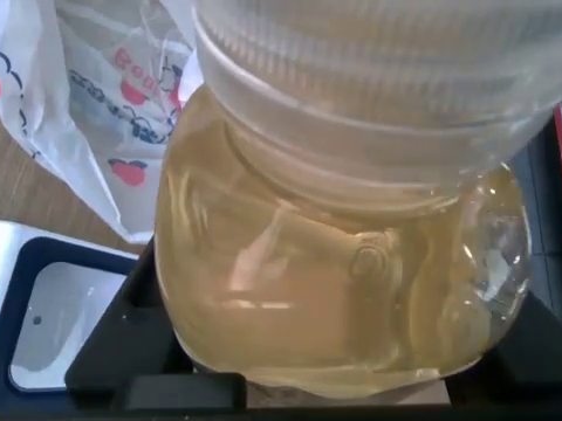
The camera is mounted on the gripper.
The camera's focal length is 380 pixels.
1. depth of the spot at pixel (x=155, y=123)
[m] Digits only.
0.34
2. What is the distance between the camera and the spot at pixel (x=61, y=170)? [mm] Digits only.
227
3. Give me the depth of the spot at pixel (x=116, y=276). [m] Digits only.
0.23
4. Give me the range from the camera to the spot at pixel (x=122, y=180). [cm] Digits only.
29
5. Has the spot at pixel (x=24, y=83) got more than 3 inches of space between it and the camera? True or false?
true
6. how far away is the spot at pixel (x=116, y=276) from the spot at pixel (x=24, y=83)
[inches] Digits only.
5
